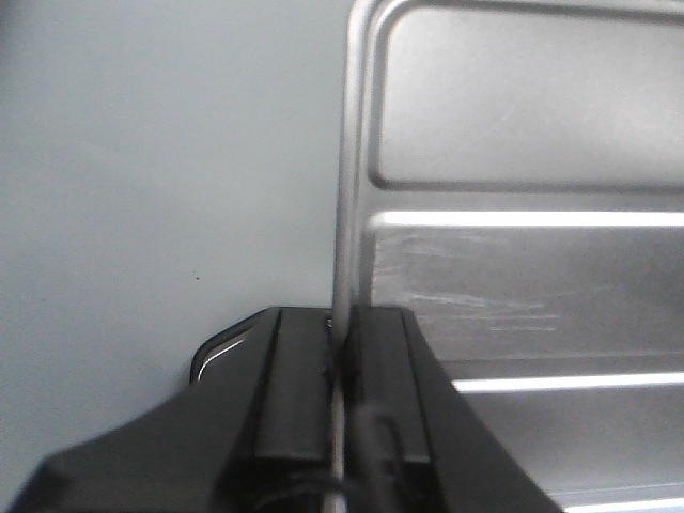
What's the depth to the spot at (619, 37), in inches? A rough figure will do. ~5 inches.
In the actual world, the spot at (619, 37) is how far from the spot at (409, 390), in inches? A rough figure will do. ~4 inches.
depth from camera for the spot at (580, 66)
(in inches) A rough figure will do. ~5 inches.
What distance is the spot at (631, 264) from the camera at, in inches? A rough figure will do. ~6 inches.
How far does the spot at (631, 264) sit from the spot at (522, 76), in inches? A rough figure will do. ~2 inches.
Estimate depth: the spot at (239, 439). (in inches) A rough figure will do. ~3 inches.
